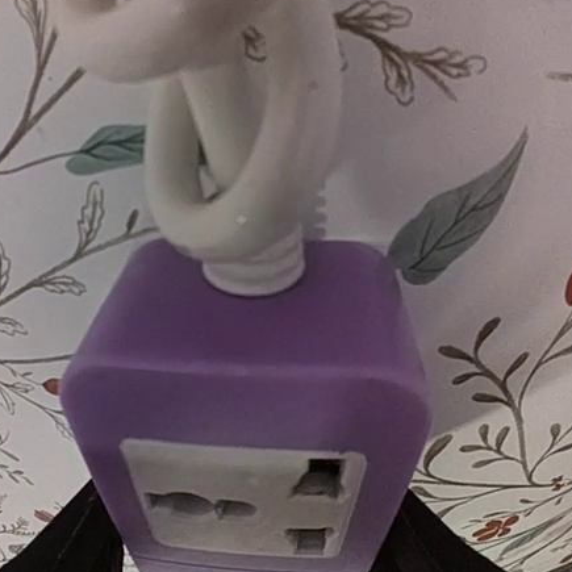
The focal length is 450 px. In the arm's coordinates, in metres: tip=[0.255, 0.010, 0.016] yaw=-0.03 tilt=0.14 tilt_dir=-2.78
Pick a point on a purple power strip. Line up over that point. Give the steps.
Purple power strip: pixel (250, 431)
Where the gripper would land: (241, 493)
Error right in the image ≈ 0.005 m
Error up in the image ≈ 0.046 m
Image right, in the arm's axes = (cos(yaw), sin(yaw)) = (cos(-0.03), sin(-0.03)) = (1.000, -0.030)
Image up, in the arm's axes = (-sin(yaw), cos(yaw)) = (0.030, 1.000)
Move = error right × image right + error up × image up = 0.005 × (1.000, -0.030) + 0.046 × (0.030, 1.000) = (0.006, 0.046) m
Goal = tip + move = (0.255, 0.010) + (0.006, 0.046) = (0.261, 0.056) m
Distance to move = √(0.006² + 0.046²) = 0.046 m
Already lined up (within 0.02 m)? 0.046 ≥ 0.02, so no
